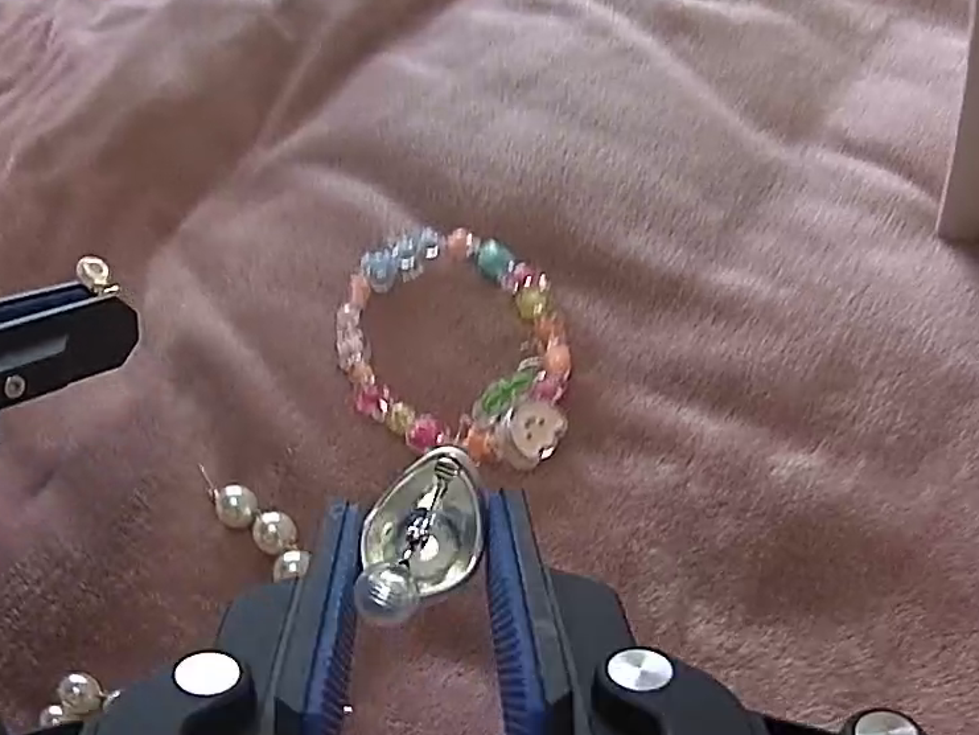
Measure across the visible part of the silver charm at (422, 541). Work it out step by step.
Physical span ≈ 2.5 cm
Edges: (414, 609), (433, 449)
Span in pixels = √((433 − 414)² + (609 − 449)²) = 161 px
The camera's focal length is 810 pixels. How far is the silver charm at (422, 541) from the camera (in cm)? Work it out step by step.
Distance = focal length × physical span ÷ span in pixels = 810 × 2.5 ÷ 161 = 12.6 cm
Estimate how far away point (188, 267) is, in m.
0.291
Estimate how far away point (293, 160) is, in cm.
31.6
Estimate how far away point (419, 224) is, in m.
0.272
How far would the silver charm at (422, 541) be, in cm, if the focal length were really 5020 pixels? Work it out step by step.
Distance = focal length × physical span ÷ span in pixels = 5020 × 2.5 ÷ 161 = 78.0 cm
